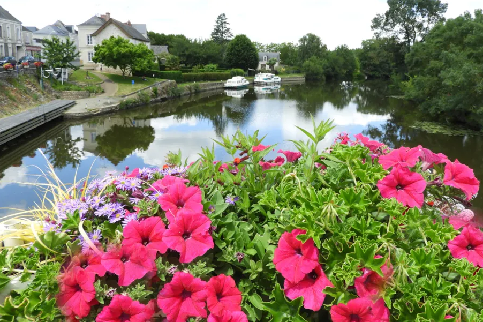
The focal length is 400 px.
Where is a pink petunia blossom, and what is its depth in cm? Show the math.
Location: (128, 262)
Endpoints: (100, 261), (155, 264)
Span in pixels = √((155 − 100)² + (264 − 261)²) = 55 px
Real span ≈ 7.8 cm
Depth = focal length × real span ÷ span in pixels = 400 × 7.8 ÷ 55 = 56.7 cm
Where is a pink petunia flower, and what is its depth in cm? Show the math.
Location: (295, 256)
Endpoints: (294, 229), (296, 282)
Span in pixels = √((296 − 294)² + (282 − 229)²) = 53 px
Real span ≈ 7.7 cm
Depth = focal length × real span ÷ span in pixels = 400 × 7.7 ÷ 53 = 58.1 cm
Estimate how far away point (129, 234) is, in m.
0.586
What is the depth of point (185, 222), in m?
0.588
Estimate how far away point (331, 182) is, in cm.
61.4
